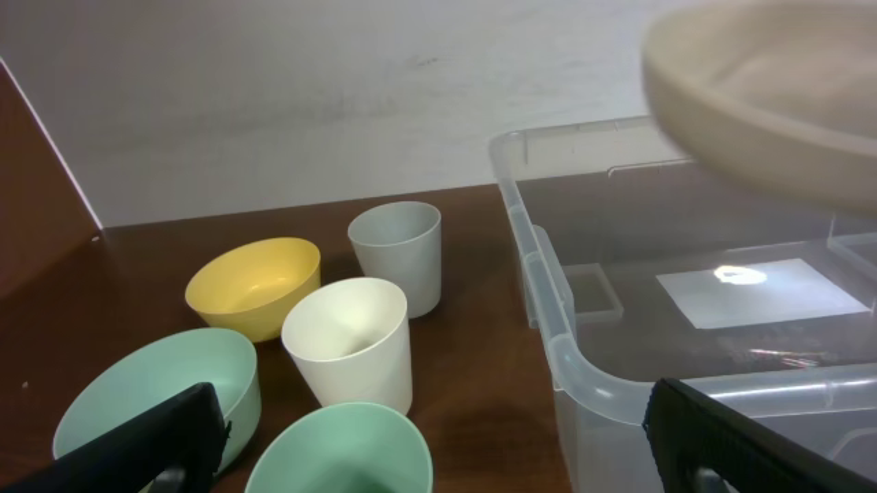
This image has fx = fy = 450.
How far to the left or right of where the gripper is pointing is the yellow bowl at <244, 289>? 196 mm left.
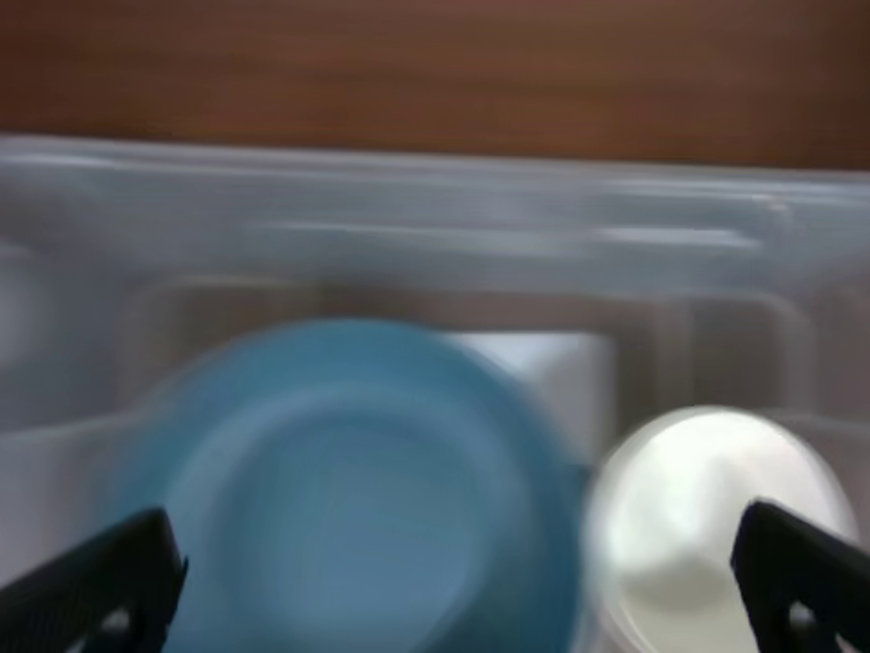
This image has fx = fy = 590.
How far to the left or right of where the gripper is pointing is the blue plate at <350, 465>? 54 mm left.
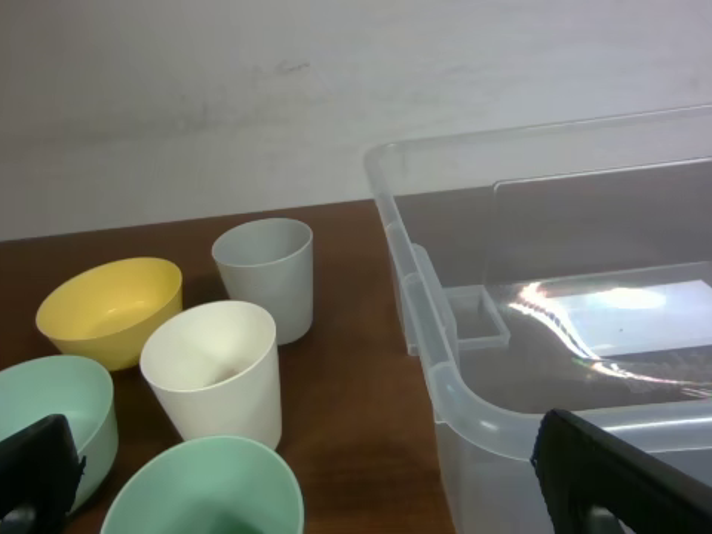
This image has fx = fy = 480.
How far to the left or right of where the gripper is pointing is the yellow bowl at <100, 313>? 196 mm left.
